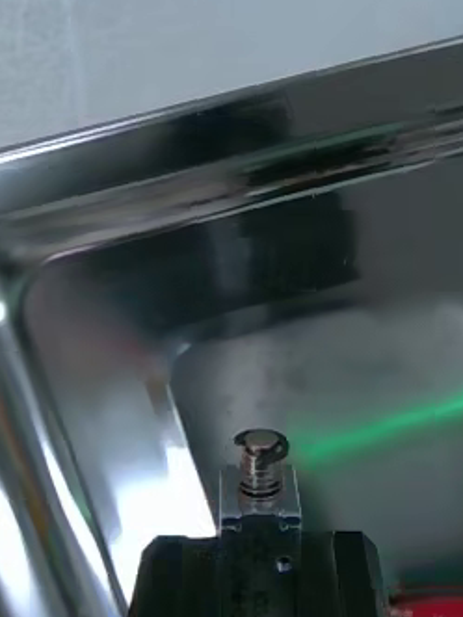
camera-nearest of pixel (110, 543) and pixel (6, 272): pixel (6, 272)
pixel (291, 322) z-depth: 175 mm
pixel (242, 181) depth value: 161 mm
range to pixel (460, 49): 125 mm
